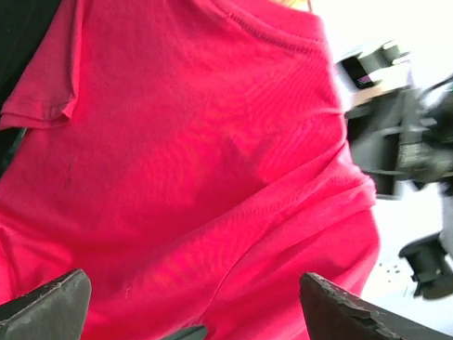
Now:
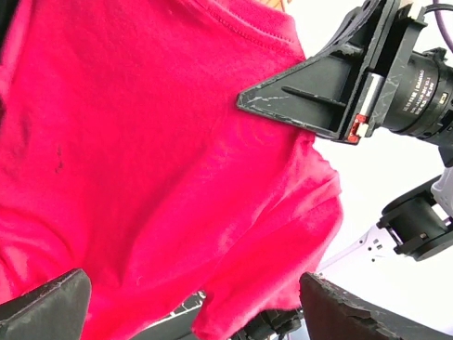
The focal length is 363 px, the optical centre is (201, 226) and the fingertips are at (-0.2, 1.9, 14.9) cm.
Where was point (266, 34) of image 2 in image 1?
[291, 36]
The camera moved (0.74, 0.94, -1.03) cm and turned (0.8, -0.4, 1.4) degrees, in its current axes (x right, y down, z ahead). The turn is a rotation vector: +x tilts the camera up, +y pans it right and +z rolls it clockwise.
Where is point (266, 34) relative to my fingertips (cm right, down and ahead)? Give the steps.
Same point in image 1: (291, 36)
Lens distortion: too large to triangulate
Depth by eye ≈ 26.7 cm
Right of the camera = (x - centre x) × depth / focal length = (266 - 201) × 26.7 / 363 = 4.8 cm
Down from the camera = (y - centre y) × depth / focal length = (34 - 226) × 26.7 / 363 = -14.1 cm
From the fingertips = (right, down, depth) - fingertips = (4.8, -14.1, 26.7) - (-0.2, 1.9, 14.9) = (5.0, -16.0, 11.8) cm
Would the fingertips close on that exact spot? no
